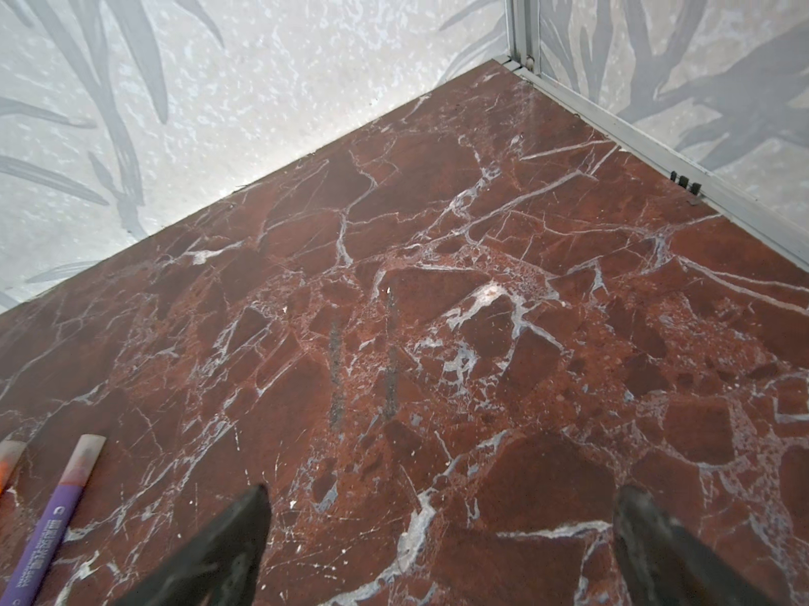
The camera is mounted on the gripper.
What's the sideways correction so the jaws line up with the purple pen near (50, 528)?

0.278 m left.

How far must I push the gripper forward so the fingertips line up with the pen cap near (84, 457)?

0.135 m.

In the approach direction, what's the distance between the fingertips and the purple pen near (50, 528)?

0.093 m.

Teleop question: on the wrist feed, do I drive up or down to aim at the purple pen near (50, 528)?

Down.

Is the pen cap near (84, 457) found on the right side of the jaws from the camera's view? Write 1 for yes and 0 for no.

0

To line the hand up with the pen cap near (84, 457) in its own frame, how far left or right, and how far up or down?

0.282 m left, 0.138 m down.

